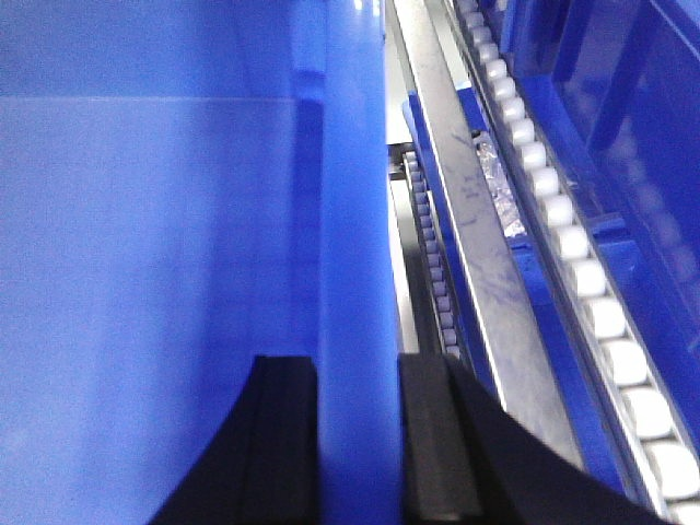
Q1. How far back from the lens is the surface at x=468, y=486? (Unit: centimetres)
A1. about 7.8 cm

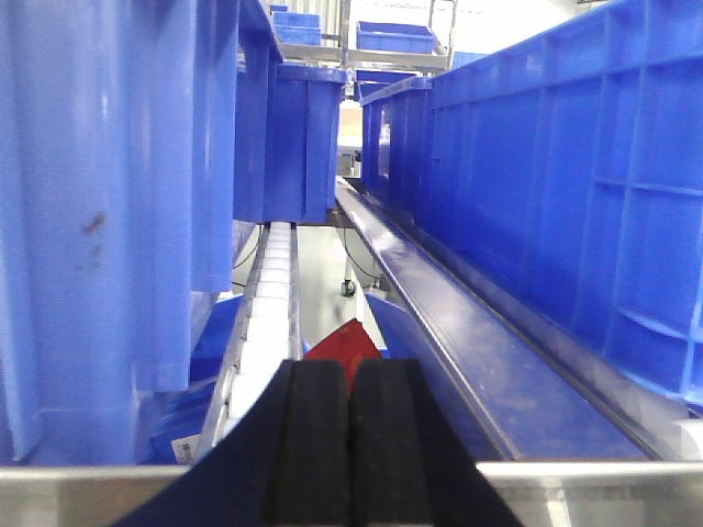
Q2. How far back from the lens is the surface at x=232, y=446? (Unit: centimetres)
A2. about 8.0 cm

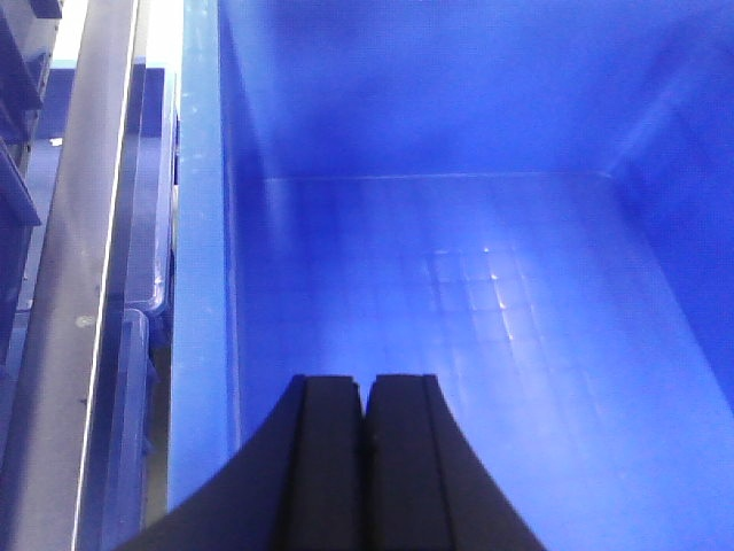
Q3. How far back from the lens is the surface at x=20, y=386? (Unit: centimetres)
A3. about 28.6 cm

